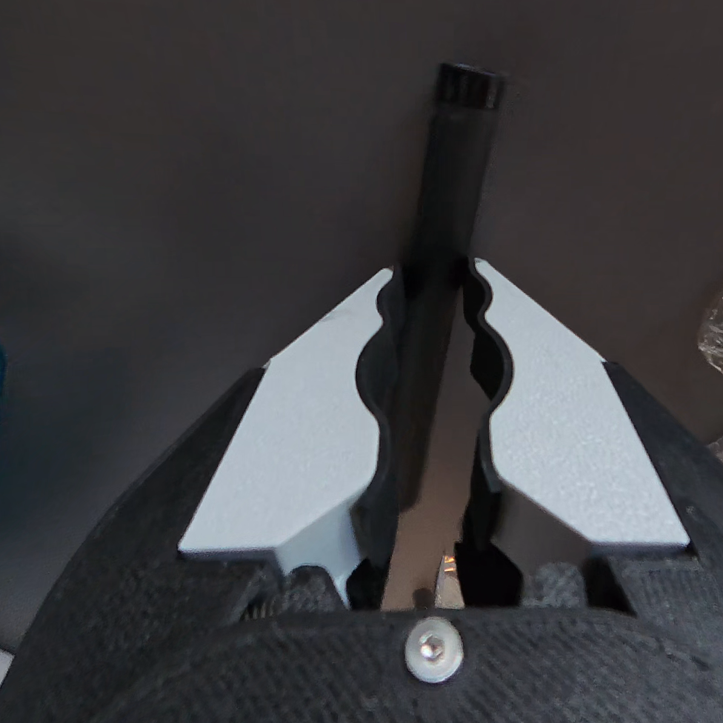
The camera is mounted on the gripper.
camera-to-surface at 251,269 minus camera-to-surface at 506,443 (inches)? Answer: approx. 3.4 in
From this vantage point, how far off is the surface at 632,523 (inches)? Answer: approx. 2.5 in
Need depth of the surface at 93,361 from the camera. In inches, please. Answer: approx. 7.7 in
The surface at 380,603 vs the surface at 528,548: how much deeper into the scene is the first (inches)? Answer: approx. 7.4 in
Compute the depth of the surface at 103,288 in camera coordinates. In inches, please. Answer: approx. 6.9 in
